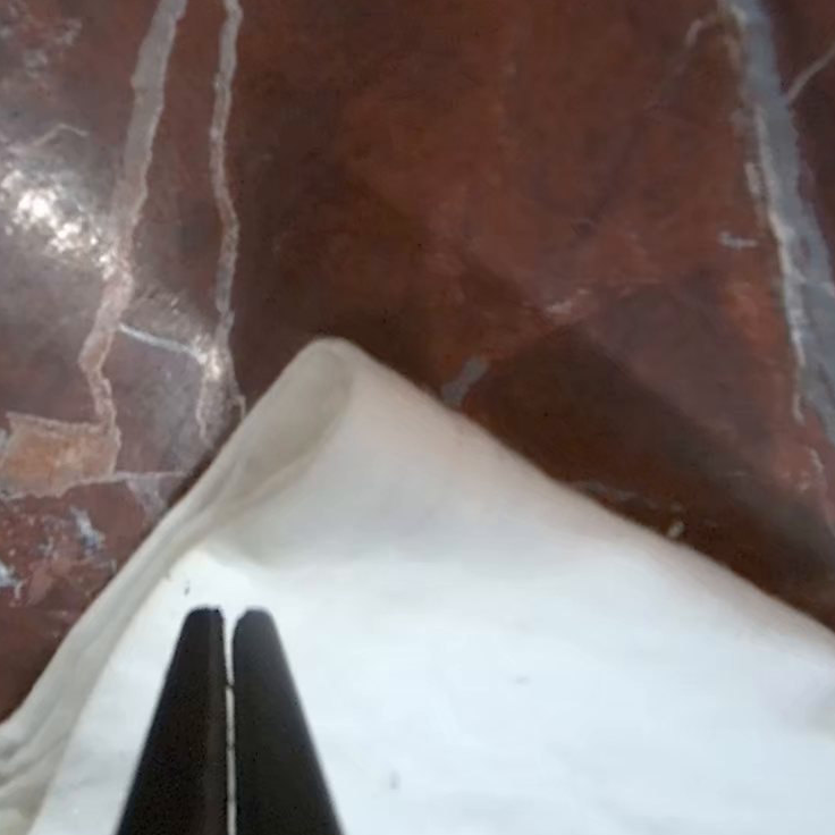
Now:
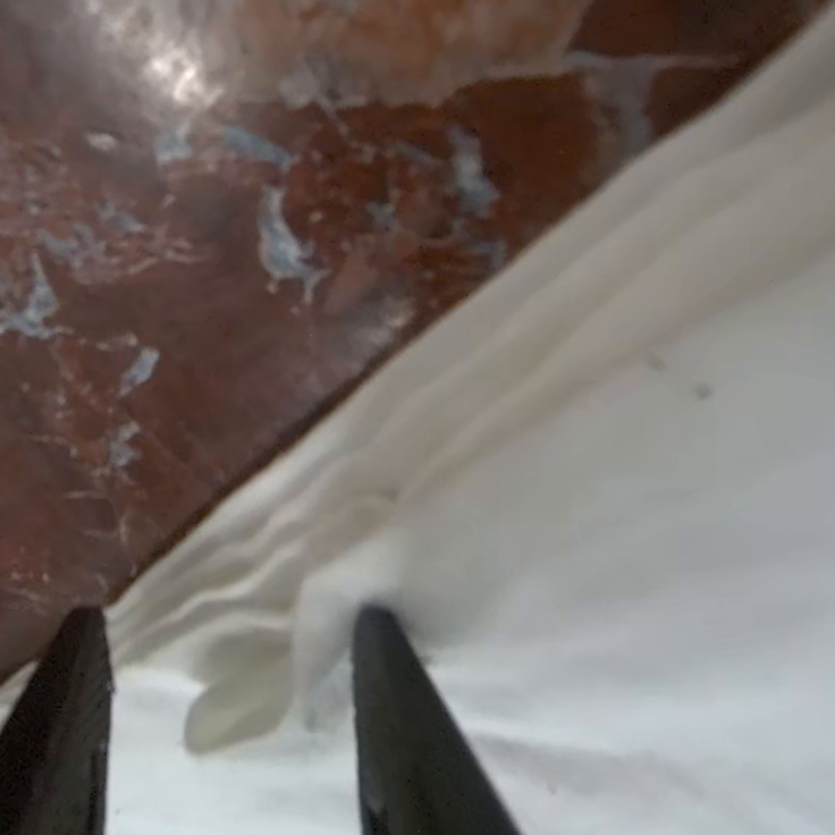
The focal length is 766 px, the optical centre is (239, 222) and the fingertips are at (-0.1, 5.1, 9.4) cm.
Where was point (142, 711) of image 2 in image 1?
out of view
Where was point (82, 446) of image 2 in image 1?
out of view
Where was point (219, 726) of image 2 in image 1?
out of view
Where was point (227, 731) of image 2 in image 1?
out of view
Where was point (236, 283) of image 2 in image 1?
out of view
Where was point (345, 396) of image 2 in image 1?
[52, 653]
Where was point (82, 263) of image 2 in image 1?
out of view
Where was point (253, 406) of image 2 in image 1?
[0, 662]
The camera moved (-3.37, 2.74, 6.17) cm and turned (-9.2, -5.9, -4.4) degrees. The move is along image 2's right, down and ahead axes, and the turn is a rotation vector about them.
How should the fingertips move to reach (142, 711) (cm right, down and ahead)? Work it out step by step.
Same point in image 1: out of view, so can't triangulate
Depth ~ 12.0 cm
Right of the camera ~ -1.5 cm
Down from the camera ~ 7.2 cm
Offset = (right, down, depth) - fingertips = (-1.5, 7.2, 12.0) - (-0.1, 5.1, 9.4) = (-1.4, 2.1, 2.6) cm
Between the fingers? no
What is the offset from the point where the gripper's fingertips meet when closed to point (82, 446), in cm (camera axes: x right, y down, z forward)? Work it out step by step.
Same point in image 1: out of view, so can't triangulate
Depth ~ 9.7 cm
Right of the camera ~ -2.0 cm
Down from the camera ~ 2.6 cm
Offset = (right, down, depth) - fingertips = (-2.0, 2.6, 9.7) - (-0.1, 5.1, 9.4) = (-1.9, -2.5, 0.3) cm
Between the fingers? no
